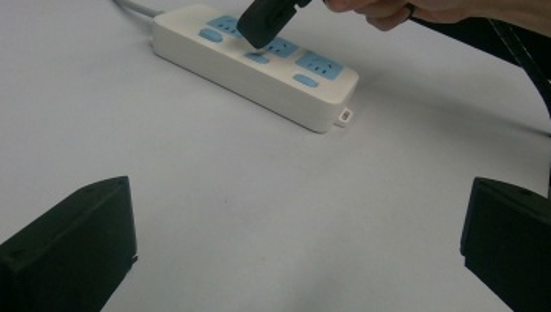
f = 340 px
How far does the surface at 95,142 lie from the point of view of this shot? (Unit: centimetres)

19.8

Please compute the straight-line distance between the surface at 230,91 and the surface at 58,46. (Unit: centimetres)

13.9

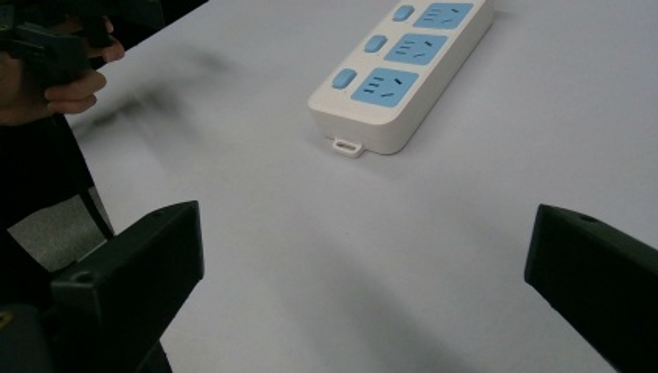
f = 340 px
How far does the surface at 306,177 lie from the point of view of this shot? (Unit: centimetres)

23.3

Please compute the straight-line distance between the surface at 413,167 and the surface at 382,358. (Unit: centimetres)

11.0

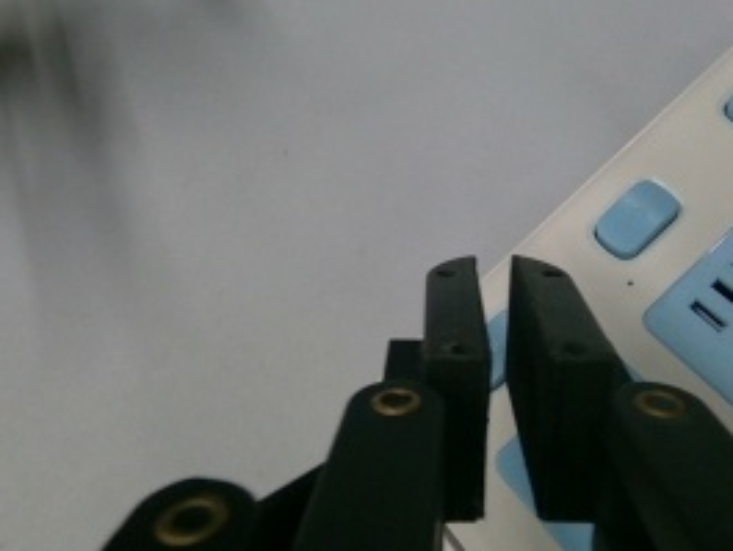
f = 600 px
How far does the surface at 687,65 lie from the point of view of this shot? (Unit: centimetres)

16.6

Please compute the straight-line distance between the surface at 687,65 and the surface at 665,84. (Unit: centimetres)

0.9

